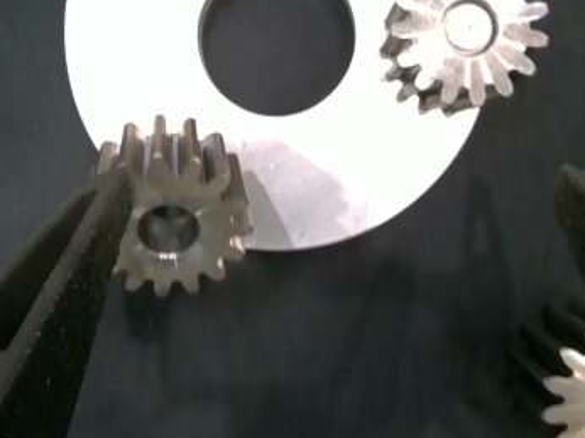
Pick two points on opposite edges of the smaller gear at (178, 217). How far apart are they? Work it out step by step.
Physical span ≈ 5.0 cm
Endpoints: (161, 116), (191, 291)
Span in pixels = √((191 − 161)² + (291 − 116)²) = 178 px
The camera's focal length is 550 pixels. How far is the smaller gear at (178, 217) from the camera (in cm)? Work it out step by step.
Depth = focal length × physical span / span in pixels = 550 × 5.0 / 178 = 15.4 cm
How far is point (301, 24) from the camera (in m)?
0.181
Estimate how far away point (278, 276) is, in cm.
19.0
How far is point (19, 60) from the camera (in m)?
0.186
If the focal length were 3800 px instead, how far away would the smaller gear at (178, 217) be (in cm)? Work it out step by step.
Depth = focal length × physical span / span in pixels = 3800 × 5.0 / 178 = 106.7 cm
